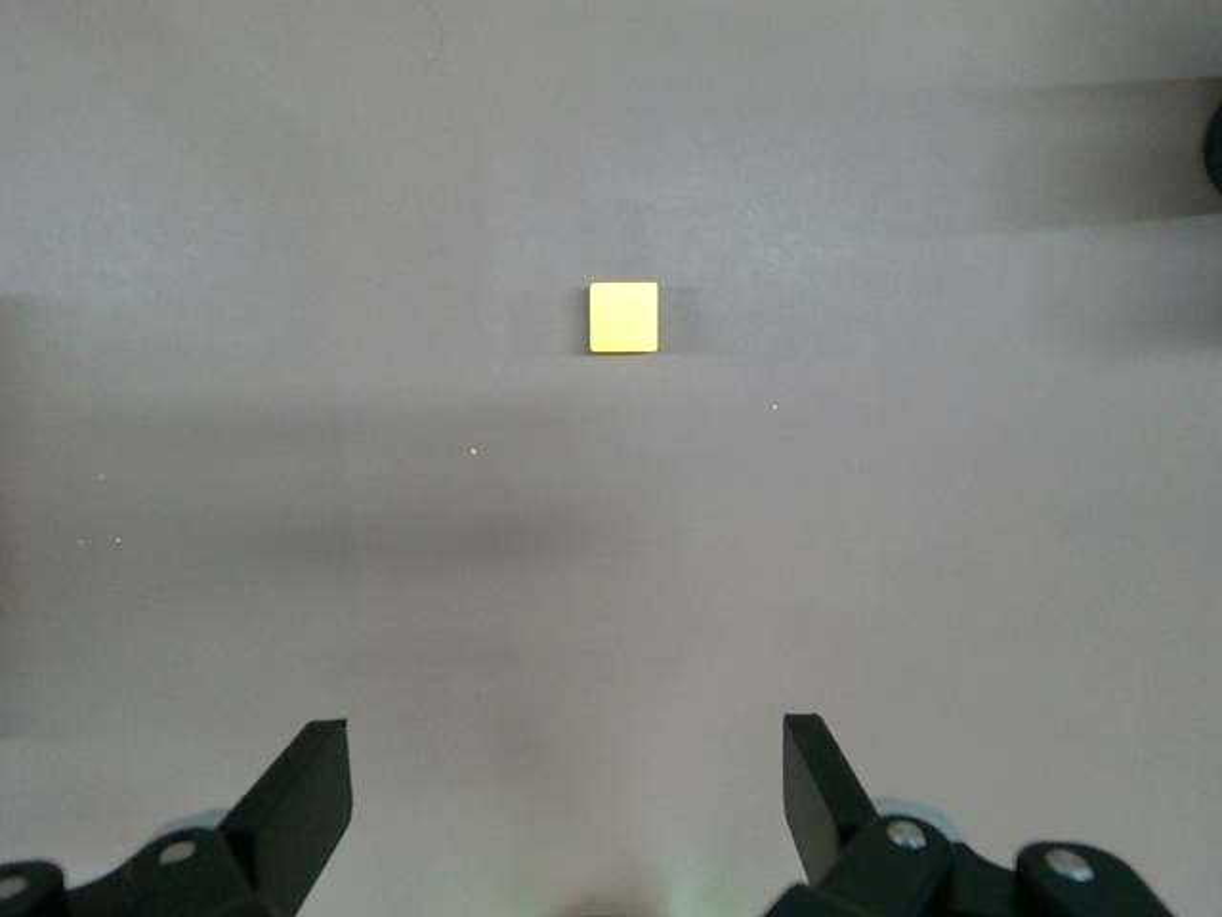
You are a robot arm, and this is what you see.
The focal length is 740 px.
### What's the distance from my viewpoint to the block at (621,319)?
Estimated at 547 mm.

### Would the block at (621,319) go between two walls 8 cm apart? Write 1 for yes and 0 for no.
1

